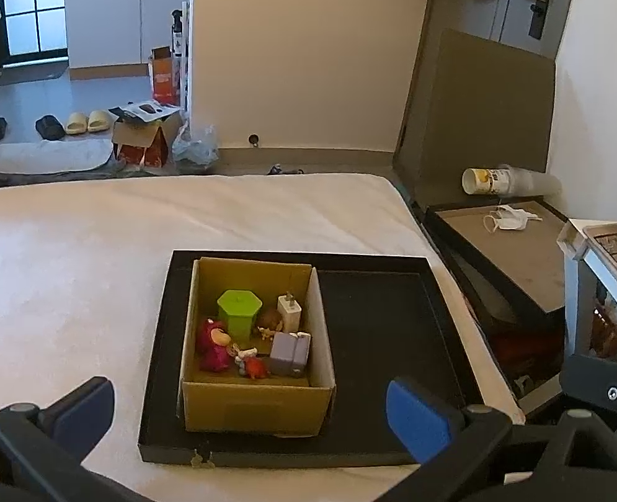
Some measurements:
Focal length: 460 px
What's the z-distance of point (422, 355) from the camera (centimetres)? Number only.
56.7
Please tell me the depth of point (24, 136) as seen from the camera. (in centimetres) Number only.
172.2
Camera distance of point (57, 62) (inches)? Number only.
99.7
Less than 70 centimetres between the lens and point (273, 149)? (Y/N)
N
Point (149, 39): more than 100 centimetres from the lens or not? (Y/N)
Y
